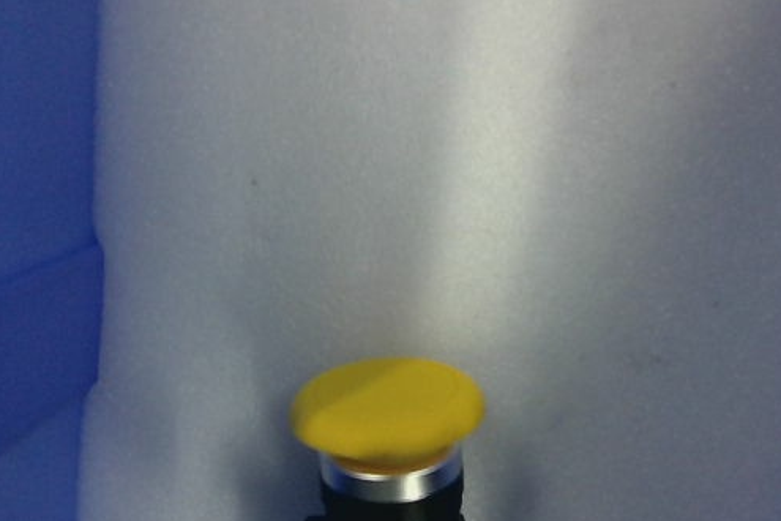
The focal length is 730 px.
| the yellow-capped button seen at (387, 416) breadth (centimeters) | 3.9 |
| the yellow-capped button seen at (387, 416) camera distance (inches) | 5.7 |
